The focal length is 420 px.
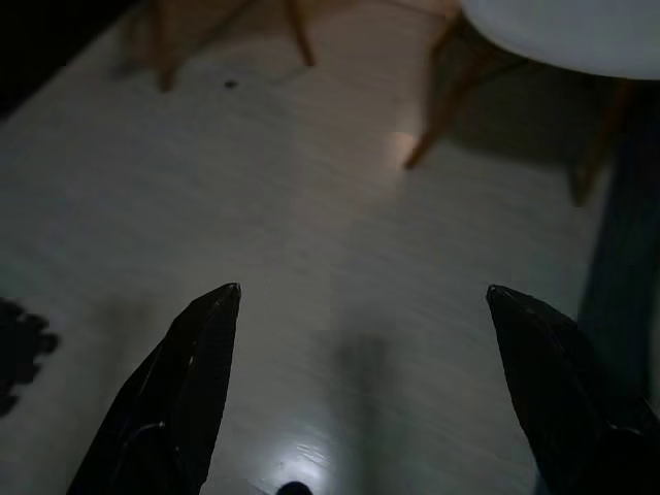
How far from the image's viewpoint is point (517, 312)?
96 millimetres

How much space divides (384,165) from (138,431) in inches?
33.10

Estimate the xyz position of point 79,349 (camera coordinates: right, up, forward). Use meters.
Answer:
(-0.461, -0.193, 0.754)

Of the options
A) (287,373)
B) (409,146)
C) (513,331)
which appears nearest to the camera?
(513,331)

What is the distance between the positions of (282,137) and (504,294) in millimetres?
839

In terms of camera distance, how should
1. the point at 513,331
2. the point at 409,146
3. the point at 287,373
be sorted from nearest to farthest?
the point at 513,331
the point at 287,373
the point at 409,146

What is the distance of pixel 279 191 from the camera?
850mm

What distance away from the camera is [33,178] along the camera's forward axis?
0.853 meters

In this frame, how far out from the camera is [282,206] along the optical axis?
839 mm

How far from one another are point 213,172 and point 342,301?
0.377 m

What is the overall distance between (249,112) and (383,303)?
508 mm

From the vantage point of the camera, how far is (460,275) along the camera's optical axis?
0.789 metres

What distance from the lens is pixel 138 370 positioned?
0.258 feet

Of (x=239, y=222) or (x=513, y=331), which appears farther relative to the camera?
(x=239, y=222)

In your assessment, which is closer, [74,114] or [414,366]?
[414,366]

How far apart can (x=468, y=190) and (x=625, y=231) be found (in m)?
0.290

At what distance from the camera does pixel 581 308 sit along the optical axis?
77.0 centimetres

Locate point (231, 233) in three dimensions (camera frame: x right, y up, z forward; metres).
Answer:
(-0.198, 0.019, 0.818)

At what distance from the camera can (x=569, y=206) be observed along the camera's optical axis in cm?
83.5

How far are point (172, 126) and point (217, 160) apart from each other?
0.136 meters

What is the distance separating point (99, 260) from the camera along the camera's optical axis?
80.6 centimetres

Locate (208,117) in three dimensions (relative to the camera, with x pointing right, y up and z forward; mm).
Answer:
(-271, 278, 912)

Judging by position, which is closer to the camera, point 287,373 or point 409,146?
point 287,373
